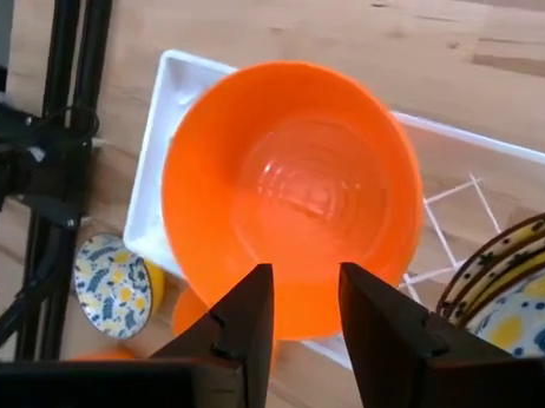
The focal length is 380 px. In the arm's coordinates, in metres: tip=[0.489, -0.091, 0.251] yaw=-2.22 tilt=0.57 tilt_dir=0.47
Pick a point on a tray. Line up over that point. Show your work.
Tray: pixel (496, 182)
Spot straight below the gripper: (385, 233)
Gap right in the image ~ 0.042 m
Gap up in the image ~ 0.018 m
Image right, in the arm's axes = (cos(yaw), sin(yaw)) = (cos(-2.22), sin(-2.22)) = (-0.605, -0.797)
Image up, in the arm's axes = (-sin(yaw), cos(yaw)) = (0.797, -0.605)
Move = gap right * image right + gap up * image up = 0.042 * (-0.605, -0.797) + 0.018 * (0.797, -0.605) = (-0.011, -0.044) m
Goal = tip + move = (0.489, -0.091) + (-0.011, -0.044) = (0.478, -0.135) m
Length of the move = sqrt((-0.011)**2 + (-0.044)**2) = 0.045 m
Lined up before moving (within 0.02 m)? 0.045 >= 0.02, so no
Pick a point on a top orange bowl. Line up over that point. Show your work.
Top orange bowl: pixel (291, 182)
Spot straight below the gripper: (385, 233)
Gap right in the image ~ -0.048 m
Gap up in the image ~ 0.023 m
Image right, in the arm's axes = (cos(yaw), sin(yaw)) = (cos(-2.22), sin(-2.22)) = (-0.605, -0.797)
Image up, in the arm's axes = (-sin(yaw), cos(yaw)) = (0.797, -0.605)
Move = gap right * image right + gap up * image up = -0.048 * (-0.605, -0.797) + 0.023 * (0.797, -0.605) = (0.047, 0.024) m
Goal = tip + move = (0.489, -0.091) + (0.047, 0.024) = (0.536, -0.067) m
Length of the move = sqrt(0.047**2 + 0.024**2) = 0.053 m
Lined up before moving (within 0.02 m)? 0.053 >= 0.02, so no
